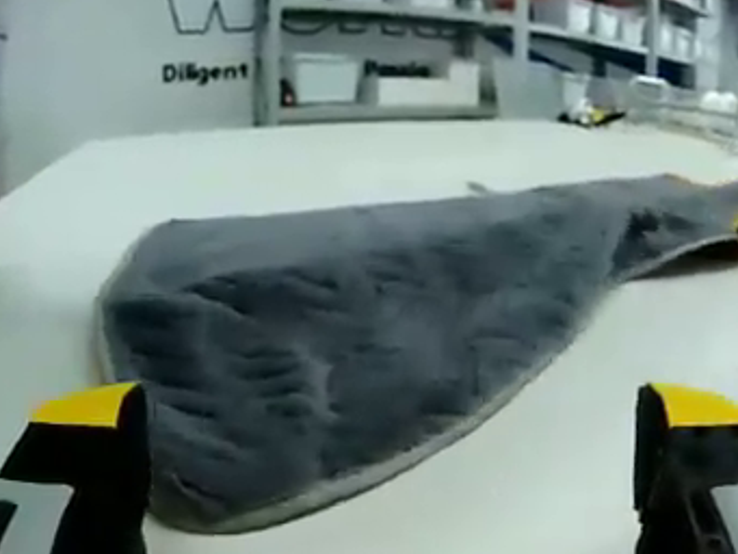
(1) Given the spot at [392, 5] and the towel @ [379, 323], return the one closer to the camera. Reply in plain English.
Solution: Closer: the towel @ [379, 323]
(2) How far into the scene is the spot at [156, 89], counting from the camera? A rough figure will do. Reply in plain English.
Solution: That's 2.3m.
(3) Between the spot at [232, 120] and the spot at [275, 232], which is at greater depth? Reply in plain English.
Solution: The spot at [232, 120] is the more distant one.
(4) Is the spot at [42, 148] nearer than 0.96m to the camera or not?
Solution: no
